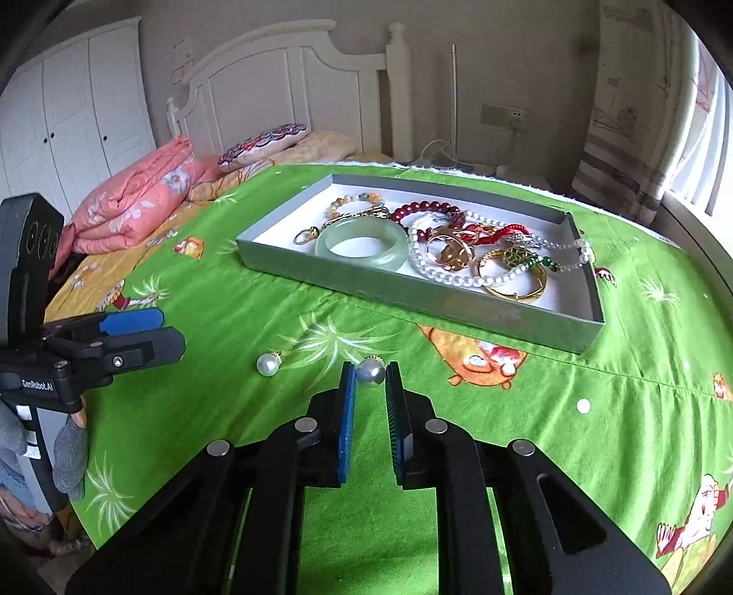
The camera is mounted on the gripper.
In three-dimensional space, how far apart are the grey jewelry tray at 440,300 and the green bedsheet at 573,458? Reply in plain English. Straight-line distance, the grey jewelry tray at 440,300 to the green bedsheet at 573,458: 12.6 cm.
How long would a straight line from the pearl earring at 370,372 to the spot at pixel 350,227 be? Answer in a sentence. Measured point to point, the pearl earring at 370,372 and the spot at pixel 350,227 are 16.9 cm apart.
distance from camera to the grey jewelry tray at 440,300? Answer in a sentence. The grey jewelry tray at 440,300 appears at a camera distance of 17.1 cm.
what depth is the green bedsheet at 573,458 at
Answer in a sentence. The green bedsheet at 573,458 is at a depth of 10.4 cm.
